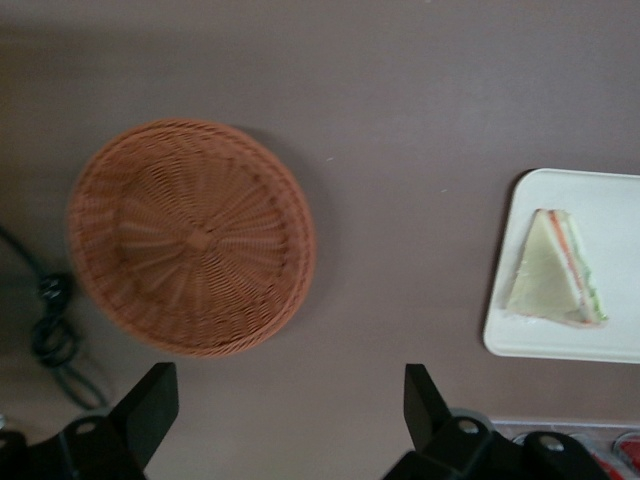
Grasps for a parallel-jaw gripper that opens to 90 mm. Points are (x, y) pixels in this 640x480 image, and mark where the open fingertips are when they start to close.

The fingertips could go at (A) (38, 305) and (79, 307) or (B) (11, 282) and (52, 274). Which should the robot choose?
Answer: A

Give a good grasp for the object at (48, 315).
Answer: [[27, 322], [76, 318]]

